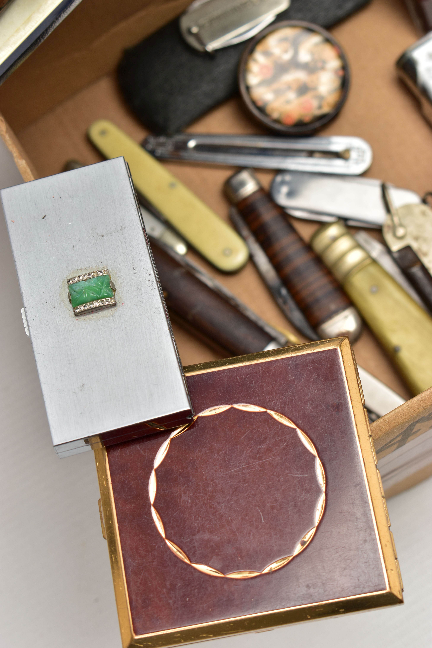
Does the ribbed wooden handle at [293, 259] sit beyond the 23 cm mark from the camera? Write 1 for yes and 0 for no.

1

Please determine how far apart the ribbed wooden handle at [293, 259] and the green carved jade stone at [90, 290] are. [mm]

106 mm

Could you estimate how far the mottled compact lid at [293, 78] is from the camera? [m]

0.307 m

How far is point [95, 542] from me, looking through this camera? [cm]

28.8 cm

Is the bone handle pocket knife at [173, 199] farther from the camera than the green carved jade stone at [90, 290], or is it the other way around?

the bone handle pocket knife

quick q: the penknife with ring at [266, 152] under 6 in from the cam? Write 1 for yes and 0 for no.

0

